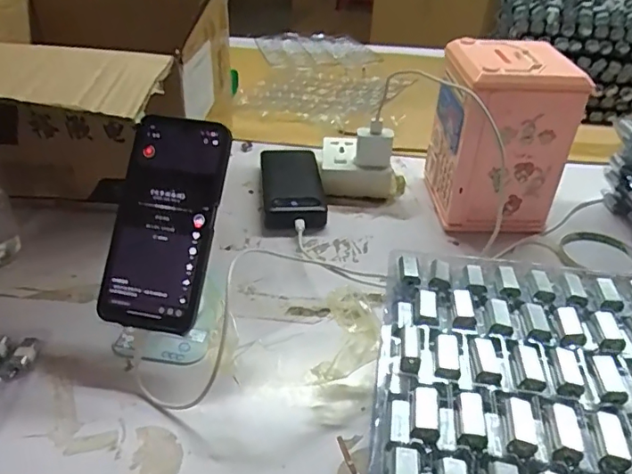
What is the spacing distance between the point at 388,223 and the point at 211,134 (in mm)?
259

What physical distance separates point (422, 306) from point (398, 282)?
3.4 cm

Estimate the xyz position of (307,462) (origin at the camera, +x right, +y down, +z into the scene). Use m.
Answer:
(-0.006, 0.160, 0.377)

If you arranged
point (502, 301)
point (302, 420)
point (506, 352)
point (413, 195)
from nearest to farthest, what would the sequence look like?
point (506, 352)
point (502, 301)
point (302, 420)
point (413, 195)

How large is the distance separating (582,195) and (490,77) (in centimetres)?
25.0

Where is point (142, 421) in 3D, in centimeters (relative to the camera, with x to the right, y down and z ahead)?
(-13.1, 13.9, 40.0)

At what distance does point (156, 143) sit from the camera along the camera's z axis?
455 mm

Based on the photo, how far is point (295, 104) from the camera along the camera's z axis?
2.694 ft

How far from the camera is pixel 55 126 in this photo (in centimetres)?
55.0

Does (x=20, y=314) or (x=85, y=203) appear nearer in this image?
(x=20, y=314)

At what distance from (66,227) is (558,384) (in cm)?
52.8

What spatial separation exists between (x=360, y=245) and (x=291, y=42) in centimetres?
71.2

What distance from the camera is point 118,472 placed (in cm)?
36.7

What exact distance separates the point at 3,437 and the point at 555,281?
0.414 metres

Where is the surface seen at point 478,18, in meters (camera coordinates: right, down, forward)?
(0.523, -0.705, 1.712)

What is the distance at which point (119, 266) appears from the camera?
43.2 centimetres

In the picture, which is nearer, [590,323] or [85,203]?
[590,323]

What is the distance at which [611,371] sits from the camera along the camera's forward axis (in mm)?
316

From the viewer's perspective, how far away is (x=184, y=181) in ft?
1.429

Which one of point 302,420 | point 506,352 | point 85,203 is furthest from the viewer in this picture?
point 85,203

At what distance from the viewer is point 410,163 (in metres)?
0.737

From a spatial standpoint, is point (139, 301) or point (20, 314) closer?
point (139, 301)

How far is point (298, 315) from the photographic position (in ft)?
1.628
